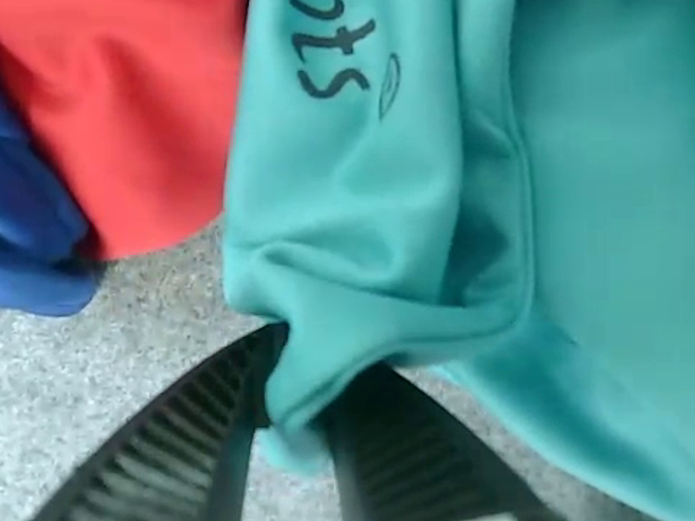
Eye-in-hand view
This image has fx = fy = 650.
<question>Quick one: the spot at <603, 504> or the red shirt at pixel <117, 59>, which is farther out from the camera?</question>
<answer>spot at <603, 504></answer>
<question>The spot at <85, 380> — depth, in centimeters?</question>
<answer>19.6</answer>
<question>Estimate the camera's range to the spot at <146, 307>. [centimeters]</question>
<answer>18.6</answer>
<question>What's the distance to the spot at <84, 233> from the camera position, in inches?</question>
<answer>5.4</answer>
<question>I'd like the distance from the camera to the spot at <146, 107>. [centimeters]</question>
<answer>12.4</answer>
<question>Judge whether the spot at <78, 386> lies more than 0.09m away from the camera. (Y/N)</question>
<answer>Y.</answer>
